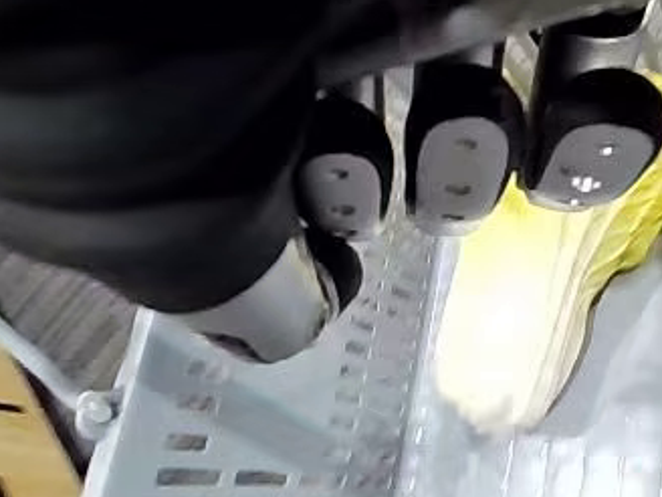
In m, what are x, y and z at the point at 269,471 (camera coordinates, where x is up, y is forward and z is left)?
(-0.098, 0.267, 0.027)

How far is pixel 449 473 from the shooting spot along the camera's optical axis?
0.325m

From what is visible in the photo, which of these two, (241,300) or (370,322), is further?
(370,322)

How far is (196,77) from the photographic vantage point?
0.179 ft

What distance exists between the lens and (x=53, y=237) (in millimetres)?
70

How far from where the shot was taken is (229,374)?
0.246 m

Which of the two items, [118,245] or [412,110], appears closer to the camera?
[118,245]

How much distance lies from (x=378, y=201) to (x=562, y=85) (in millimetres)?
38

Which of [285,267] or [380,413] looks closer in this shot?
[285,267]

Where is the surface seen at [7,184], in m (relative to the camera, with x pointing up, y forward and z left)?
(0.006, 0.061, 0.032)

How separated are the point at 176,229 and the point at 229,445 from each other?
0.200m

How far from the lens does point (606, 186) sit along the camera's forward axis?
10.5 cm

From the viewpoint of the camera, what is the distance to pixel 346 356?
0.304m

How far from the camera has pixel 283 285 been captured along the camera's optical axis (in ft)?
0.298

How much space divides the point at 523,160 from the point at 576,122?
0.036 feet

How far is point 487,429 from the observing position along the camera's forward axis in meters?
0.305

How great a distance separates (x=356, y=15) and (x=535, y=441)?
0.288 metres

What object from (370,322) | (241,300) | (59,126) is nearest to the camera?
(59,126)

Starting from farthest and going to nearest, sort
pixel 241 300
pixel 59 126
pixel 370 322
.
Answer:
pixel 370 322 > pixel 241 300 > pixel 59 126

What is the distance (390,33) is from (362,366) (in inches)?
10.30

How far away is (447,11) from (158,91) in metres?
0.030

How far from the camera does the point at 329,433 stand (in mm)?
297

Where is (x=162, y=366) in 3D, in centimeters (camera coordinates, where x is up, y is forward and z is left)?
(-4.4, 22.8, 6.3)
